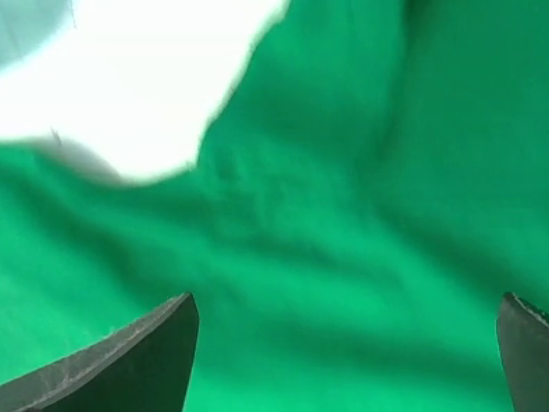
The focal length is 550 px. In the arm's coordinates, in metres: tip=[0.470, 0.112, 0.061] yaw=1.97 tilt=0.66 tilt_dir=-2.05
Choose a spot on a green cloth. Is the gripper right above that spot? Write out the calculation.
Green cloth: at (537, 100)
Where the gripper would land: (407, 250)
Error right in the picture ~ 0.038 m
Error up in the picture ~ 0.054 m
Picture right, in the arm's axes = (cos(yaw), sin(yaw)) = (cos(1.97), sin(1.97)) = (-0.389, 0.921)
Picture up, in the arm's axes = (-sin(yaw), cos(yaw)) = (-0.921, -0.389)
Move = error right * picture right + error up * picture up = 0.038 * (-0.389, 0.921) + 0.054 * (-0.921, -0.389) = (-0.065, 0.014) m
New position = tip + move = (0.470, 0.112) + (-0.065, 0.014) = (0.405, 0.126) m
Length of the move = sqrt((-0.065)**2 + 0.014**2) = 0.066 m
Lined up (within 0.02 m)? 0.066 >= 0.02, so no
